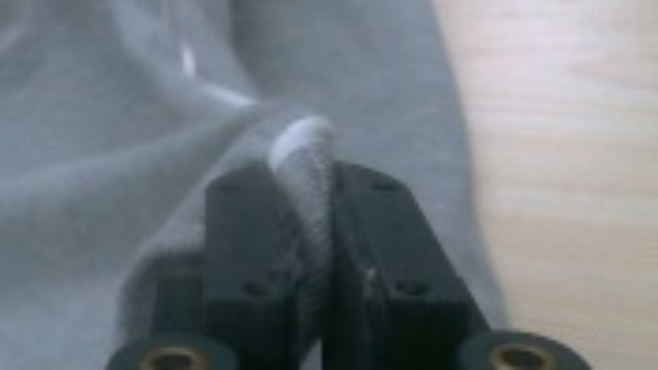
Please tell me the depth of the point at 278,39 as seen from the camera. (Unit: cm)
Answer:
About 29.1 centimeters.
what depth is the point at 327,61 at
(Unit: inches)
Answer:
About 10.8 inches.
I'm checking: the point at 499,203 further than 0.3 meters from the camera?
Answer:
No.
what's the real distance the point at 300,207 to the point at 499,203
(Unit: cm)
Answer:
About 13.0 centimeters.
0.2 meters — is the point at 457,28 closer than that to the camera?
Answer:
No.
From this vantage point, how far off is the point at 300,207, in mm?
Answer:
About 104 millimeters.
